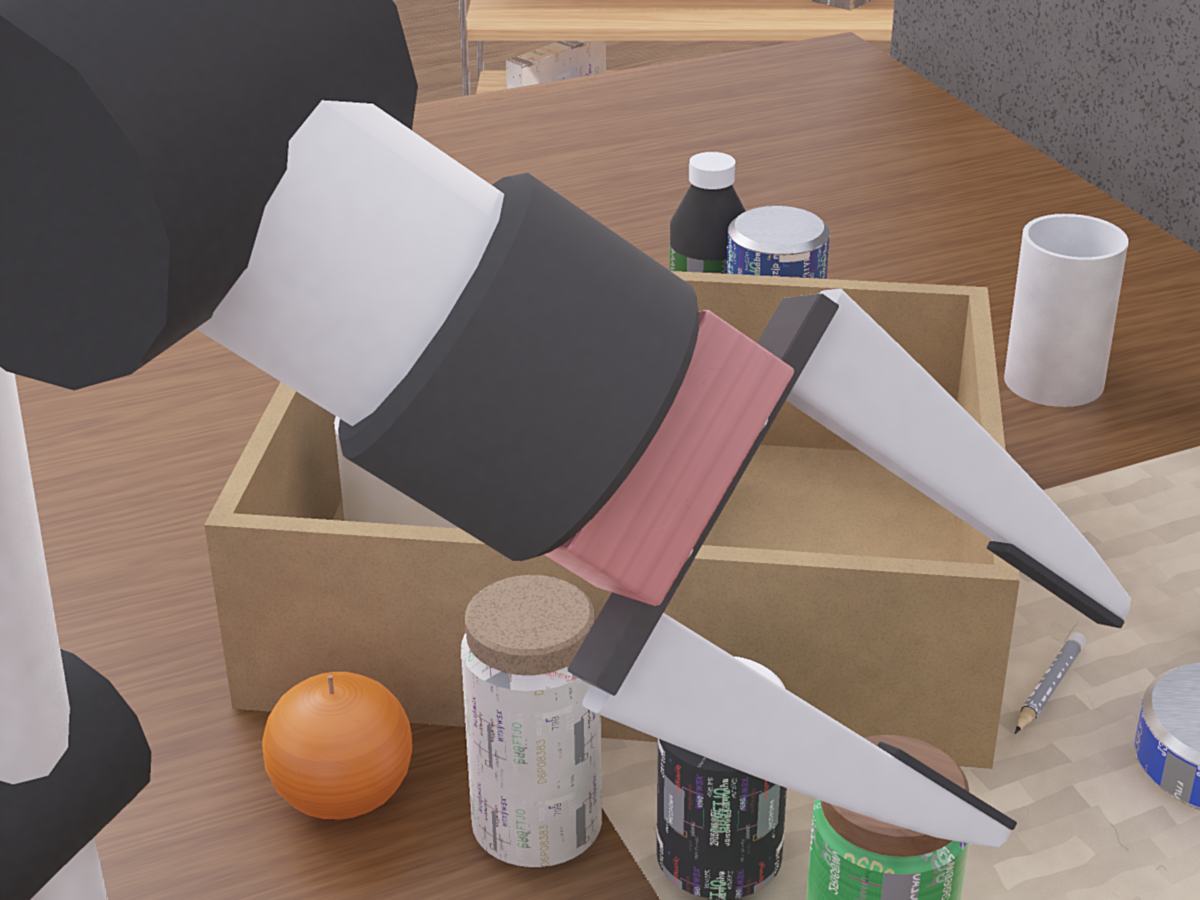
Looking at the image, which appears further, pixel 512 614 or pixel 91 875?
pixel 512 614

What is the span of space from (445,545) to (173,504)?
0.31 meters

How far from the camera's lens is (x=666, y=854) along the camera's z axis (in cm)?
85.7

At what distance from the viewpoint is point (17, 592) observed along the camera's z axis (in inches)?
25.08

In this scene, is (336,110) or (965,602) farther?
(965,602)

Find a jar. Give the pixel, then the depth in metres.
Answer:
(530, 722), 0.822 metres

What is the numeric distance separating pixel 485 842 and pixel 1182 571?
18.03 inches

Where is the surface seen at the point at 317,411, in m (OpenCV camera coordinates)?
(-0.165, -0.023, 1.069)

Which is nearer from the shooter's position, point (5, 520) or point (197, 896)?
point (5, 520)

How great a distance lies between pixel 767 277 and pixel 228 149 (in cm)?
80.4

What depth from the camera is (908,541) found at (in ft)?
3.60

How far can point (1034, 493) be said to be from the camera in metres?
0.45

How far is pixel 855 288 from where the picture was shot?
1119 millimetres

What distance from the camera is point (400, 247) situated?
37.1 cm

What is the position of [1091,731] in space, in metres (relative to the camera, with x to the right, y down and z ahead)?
(0.257, 0.147, 0.957)

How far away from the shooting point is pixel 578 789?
855mm

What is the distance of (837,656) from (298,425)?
334mm

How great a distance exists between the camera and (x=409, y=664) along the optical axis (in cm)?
94.5
